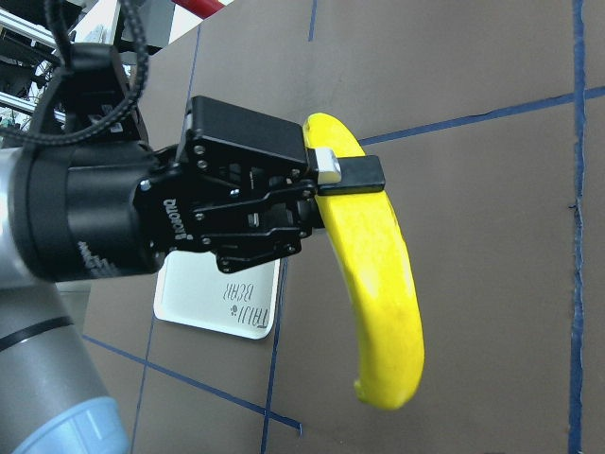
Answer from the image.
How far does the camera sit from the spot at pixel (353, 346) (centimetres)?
56.2 centimetres.
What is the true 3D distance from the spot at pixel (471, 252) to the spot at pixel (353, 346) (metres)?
0.194 metres.
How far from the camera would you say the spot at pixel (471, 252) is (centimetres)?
47.6 centimetres.
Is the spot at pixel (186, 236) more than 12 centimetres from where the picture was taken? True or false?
True.
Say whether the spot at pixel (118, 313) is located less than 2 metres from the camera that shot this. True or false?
True.
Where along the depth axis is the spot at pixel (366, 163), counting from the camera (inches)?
10.5 inches.
